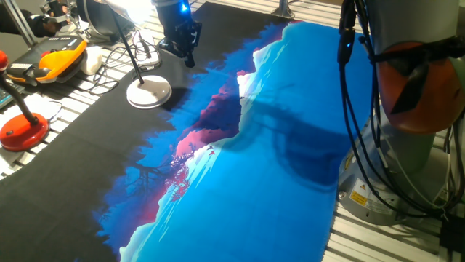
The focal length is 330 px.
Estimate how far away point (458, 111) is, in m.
0.479
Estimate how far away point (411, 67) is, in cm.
47.4
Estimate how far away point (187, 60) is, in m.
0.816
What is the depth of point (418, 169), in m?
0.646
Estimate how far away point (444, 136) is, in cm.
49.8
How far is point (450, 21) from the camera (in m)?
0.445
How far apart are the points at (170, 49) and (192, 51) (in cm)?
7.1
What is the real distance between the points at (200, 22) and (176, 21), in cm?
9.1
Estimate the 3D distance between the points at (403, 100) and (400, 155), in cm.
19.5
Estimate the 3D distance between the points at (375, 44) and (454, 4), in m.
0.107
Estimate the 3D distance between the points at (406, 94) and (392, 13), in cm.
11.8
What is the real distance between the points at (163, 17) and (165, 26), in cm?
2.1
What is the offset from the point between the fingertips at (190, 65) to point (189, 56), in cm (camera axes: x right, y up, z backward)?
0.2, 1.6, 2.8
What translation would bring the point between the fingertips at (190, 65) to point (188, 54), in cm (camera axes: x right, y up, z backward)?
-0.1, 1.8, 3.3
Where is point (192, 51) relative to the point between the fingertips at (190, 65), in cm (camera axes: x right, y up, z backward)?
0.7, 2.8, 3.0
